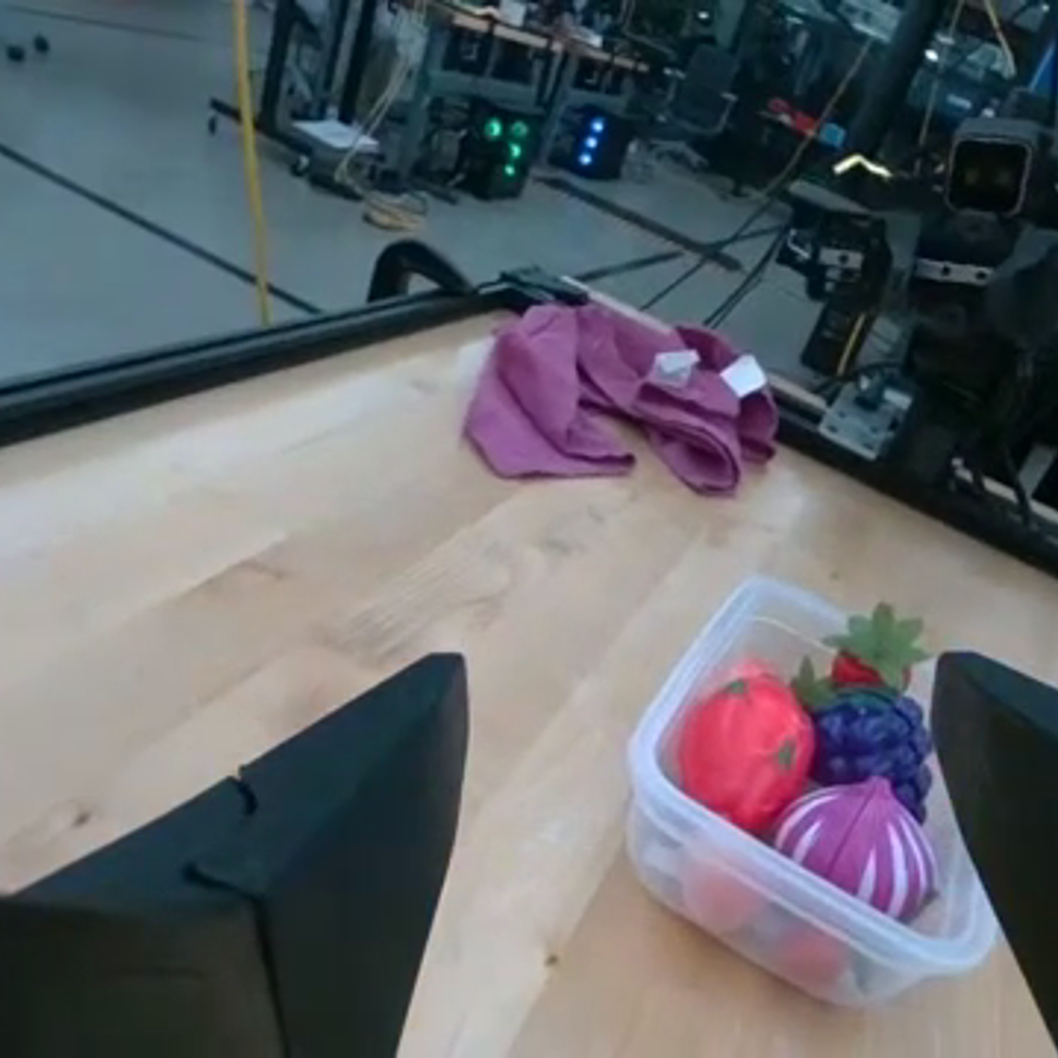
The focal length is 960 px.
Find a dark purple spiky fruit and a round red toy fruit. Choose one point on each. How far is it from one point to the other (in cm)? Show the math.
Dark purple spiky fruit: pixel (871, 724), depth ≈ 34.8 cm
Round red toy fruit: pixel (747, 739), depth ≈ 33.2 cm
Gap across the image ≈ 4.8 cm
Depth gap = 34.8 − 33.2 = 1.6 cm
Straight-line distance = √(gap across the image² + depth gap²) = √(4.8² + 1.6²) = 5.1 cm
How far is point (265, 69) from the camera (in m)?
4.262
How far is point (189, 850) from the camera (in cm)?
6.2
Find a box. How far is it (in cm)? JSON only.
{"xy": [786, 921], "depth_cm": 27.8}
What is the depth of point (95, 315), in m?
2.281
